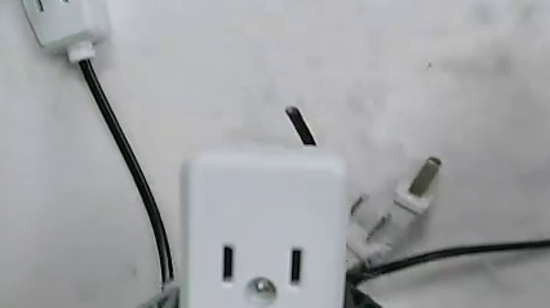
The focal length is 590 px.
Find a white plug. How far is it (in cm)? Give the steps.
Pixel: (264, 211)
Edge pixels: (182, 290), (343, 293)
Size in the image = sqrt((343 - 182)^2 + (293 - 290)^2) = 161 px
Real size: about 3.0 cm
Distance = focal length * real size / size in the image = 590 * 3.0 / 161 = 11.0 cm
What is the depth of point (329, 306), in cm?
10.9
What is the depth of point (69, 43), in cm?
23.5
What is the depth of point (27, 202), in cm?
25.7
